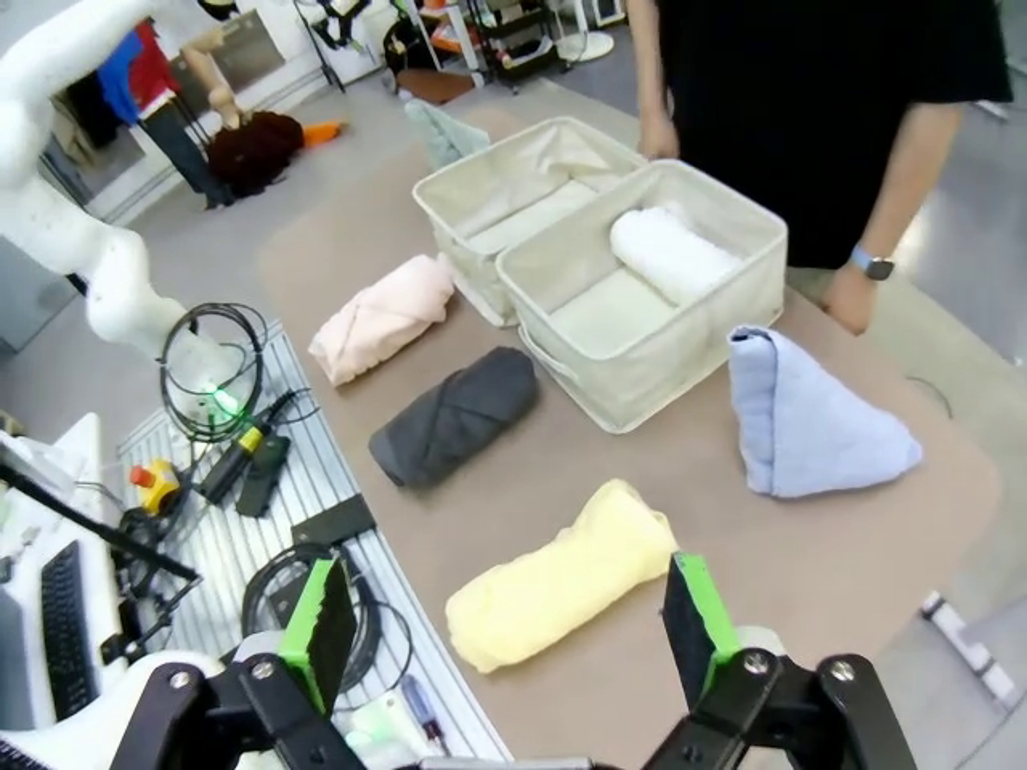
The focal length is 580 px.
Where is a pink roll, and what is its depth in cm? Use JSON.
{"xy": [393, 312], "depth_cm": 76.5}
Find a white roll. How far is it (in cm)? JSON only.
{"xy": [650, 239], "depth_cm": 70.2}
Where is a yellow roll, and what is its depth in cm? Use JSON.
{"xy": [519, 608], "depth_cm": 49.8}
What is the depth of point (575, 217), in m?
0.69
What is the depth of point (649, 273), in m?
0.71
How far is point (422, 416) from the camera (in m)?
0.65
